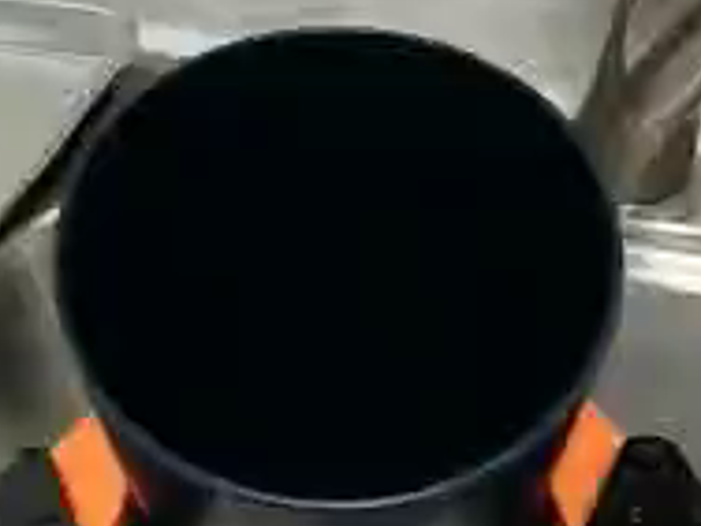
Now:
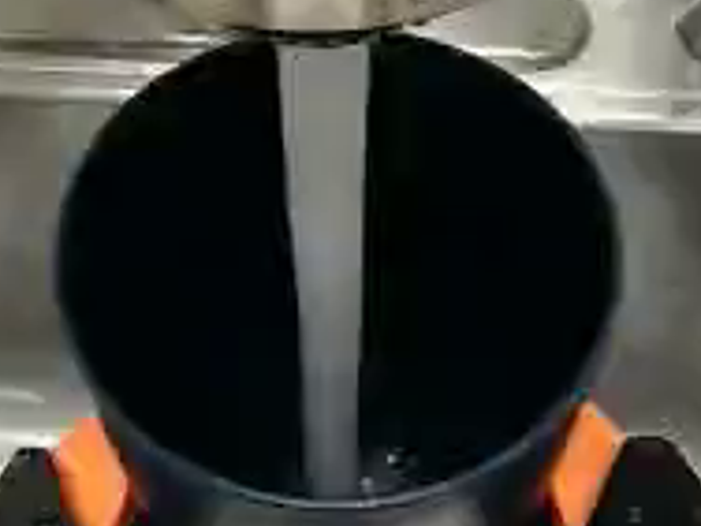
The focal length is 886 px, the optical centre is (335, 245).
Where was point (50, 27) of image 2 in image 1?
hidden
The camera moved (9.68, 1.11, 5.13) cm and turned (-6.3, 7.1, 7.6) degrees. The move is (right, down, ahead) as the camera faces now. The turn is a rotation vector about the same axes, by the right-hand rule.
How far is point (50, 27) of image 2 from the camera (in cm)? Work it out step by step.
In image 1: hidden, so can't triangulate
Depth ≈ 34.4 cm
